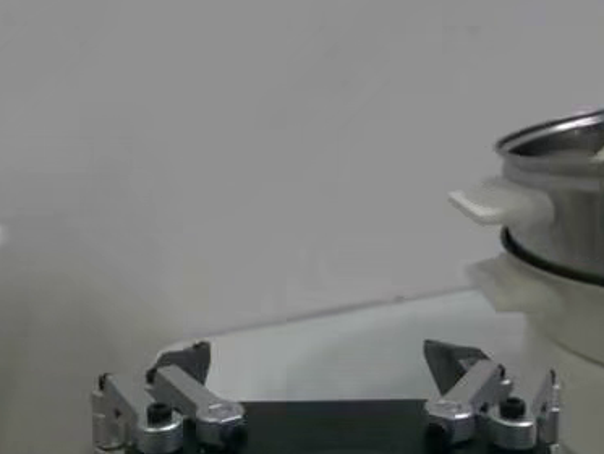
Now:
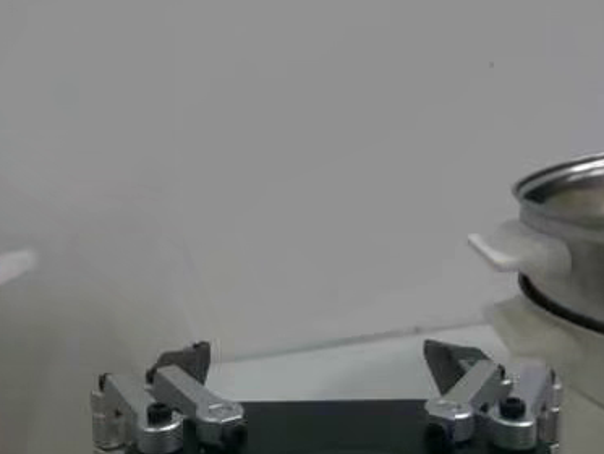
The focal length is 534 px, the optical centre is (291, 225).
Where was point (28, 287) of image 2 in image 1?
[2, 265]
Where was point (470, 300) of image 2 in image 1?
[452, 267]
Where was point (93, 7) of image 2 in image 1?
out of view
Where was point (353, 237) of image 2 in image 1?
[334, 206]
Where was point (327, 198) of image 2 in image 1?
[307, 167]
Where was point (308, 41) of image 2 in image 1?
[284, 4]
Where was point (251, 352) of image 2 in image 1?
[233, 325]
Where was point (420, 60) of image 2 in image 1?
[398, 24]
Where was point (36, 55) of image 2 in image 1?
[1, 23]
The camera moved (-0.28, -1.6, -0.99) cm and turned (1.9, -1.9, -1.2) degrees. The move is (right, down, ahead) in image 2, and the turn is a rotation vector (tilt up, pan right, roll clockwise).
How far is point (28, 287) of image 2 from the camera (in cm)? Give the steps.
Same point in image 1: (2, 265)
Lens distortion: small
With the camera's turn undone = (2, 265) rotated by (-1.9, 1.9, 1.2) degrees = (23, 276)
Disparity in y = 276 - 287 = -11 px
Pixels from centre = 276 - 225 = 51 px
Depth = (focal length * move down - pixels from centre * move ahead) / disparity = (534 * (-1.6) - 51 * (-0.99)) / (-11) = (-854.4 - (-50.49)) / (-11) = -803.91 / (-11) = 73.1 cm
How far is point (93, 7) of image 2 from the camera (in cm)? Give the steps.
Same point in image 1: out of view, so can't triangulate
Estimated depth: about 63.6 cm
